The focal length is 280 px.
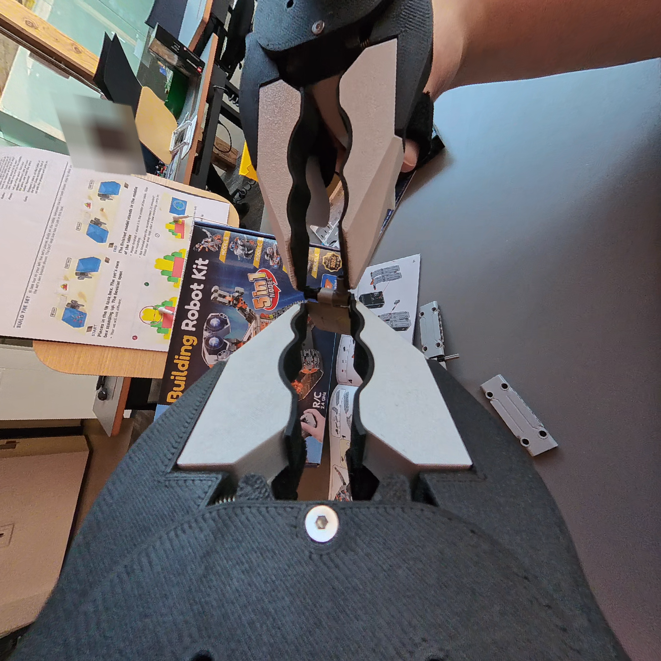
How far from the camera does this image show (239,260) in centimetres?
39.8

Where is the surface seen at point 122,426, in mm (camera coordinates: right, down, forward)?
(-3041, 1408, 4059)

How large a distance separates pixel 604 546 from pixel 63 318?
0.626m

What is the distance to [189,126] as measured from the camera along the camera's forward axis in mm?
1667

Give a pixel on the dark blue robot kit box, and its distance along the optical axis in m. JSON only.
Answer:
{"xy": [214, 314], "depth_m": 0.382}

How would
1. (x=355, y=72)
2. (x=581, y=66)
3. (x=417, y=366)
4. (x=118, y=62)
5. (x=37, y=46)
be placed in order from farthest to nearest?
(x=37, y=46) → (x=118, y=62) → (x=581, y=66) → (x=355, y=72) → (x=417, y=366)

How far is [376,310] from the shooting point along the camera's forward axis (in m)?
0.405

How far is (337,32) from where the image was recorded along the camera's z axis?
12.1 cm

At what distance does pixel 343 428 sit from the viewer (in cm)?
39.1

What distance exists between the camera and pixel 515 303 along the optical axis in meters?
0.284

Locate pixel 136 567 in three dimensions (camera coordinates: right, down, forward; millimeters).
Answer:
(-32, 39, 45)

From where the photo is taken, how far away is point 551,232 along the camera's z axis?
0.274 metres

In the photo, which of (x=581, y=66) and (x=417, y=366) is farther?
(x=581, y=66)

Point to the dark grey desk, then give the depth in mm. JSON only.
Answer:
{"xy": [554, 250], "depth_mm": 269}

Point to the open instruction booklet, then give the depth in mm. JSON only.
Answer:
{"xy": [389, 296], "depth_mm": 392}

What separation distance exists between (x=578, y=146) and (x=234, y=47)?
3115 mm

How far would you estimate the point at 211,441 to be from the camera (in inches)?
2.70

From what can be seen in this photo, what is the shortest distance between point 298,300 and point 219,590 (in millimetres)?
373

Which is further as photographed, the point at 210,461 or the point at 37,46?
the point at 37,46

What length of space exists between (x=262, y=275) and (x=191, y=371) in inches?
6.41
